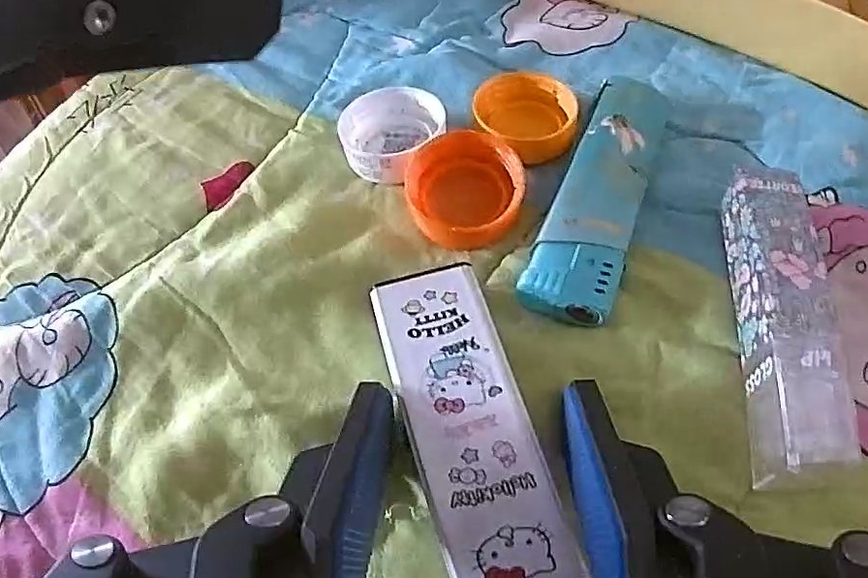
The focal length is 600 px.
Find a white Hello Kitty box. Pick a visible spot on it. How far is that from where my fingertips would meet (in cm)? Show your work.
Where the fingertips would meet: at (485, 408), depth ~ 12.9 cm
White Hello Kitty box: at (511, 544), depth ~ 10.1 cm
Forward = object depth - fingertip depth = 10.1 - 12.9 = -2.8 cm
Right of the fingertips ~ 0.5 cm
Down from the fingertips ~ 1.9 cm
Total distance = sqrt(forward**2 + right**2 + down**2) = sqrt((-2.8)**2 + 0.5**2 + 1.9**2) = 3.4 cm
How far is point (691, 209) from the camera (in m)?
0.159
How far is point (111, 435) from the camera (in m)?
0.121
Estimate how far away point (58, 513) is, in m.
0.108
